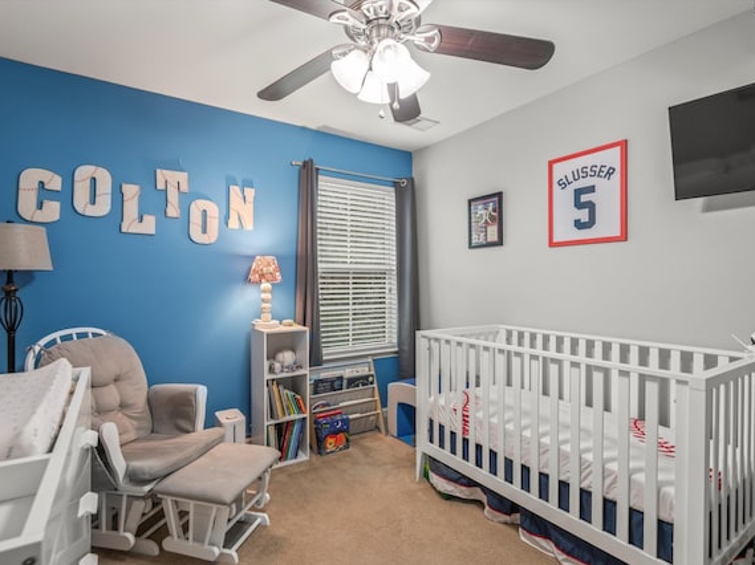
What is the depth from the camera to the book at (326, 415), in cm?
296.6
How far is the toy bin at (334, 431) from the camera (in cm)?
289.3
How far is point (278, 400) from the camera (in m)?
2.705
